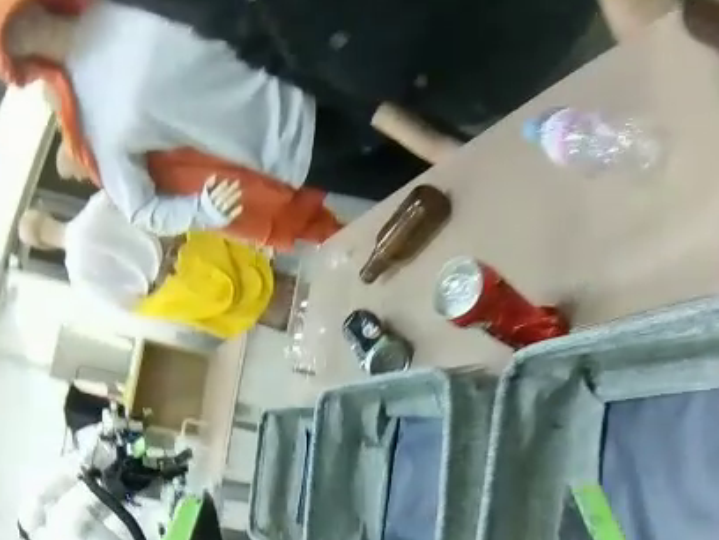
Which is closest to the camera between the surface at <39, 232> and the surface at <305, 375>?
the surface at <305, 375>

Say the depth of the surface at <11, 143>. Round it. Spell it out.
four hundred seventy-one centimetres

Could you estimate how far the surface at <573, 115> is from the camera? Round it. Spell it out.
fifty-four centimetres

